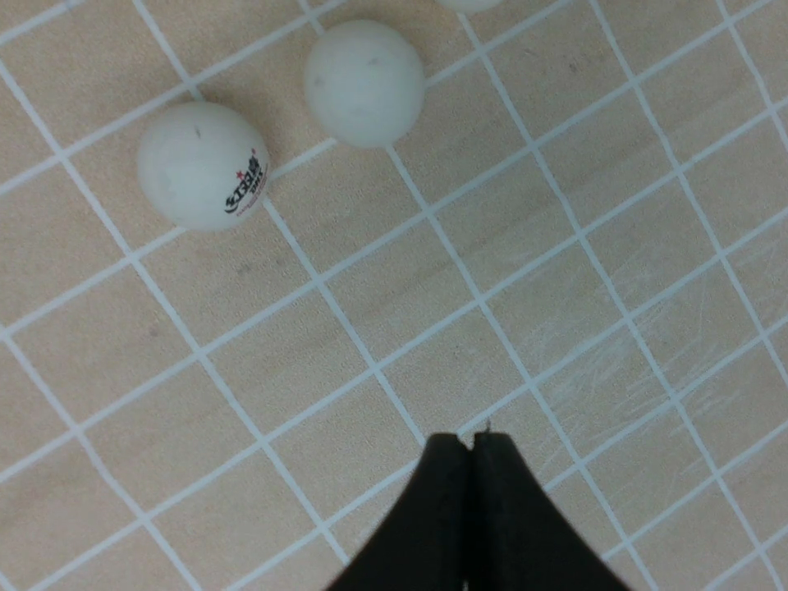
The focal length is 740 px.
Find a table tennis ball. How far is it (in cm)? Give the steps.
Location: (203, 161)
Endpoints: (137, 157), (266, 174)
Size in the image = √((266 − 137)² + (174 − 157)²) = 130 px
True size ≈ 3.8 cm
Distance from the camera = focal length × true size / size in the image = 740 × 3.8 / 130 = 21.6 cm
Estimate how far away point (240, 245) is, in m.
0.26
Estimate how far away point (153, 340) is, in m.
0.26
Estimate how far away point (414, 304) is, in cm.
27.6
